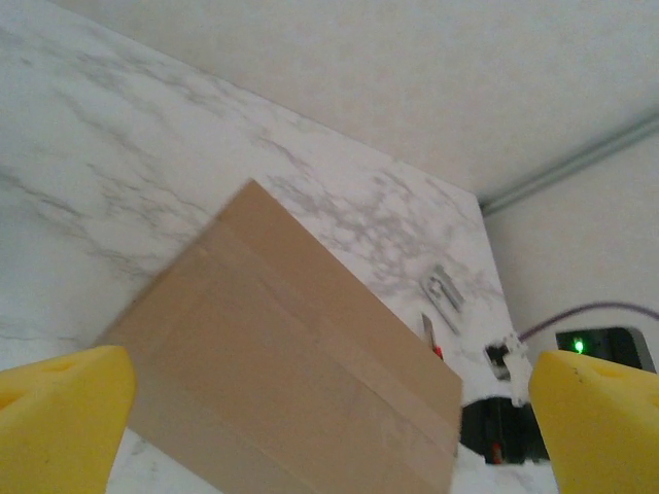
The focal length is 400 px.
How far sideways, vertically and forward or back is the box near (x=284, y=383) from the tool tip? Write numbers in words.
=> left: three centimetres, down: ten centimetres, forward: nine centimetres
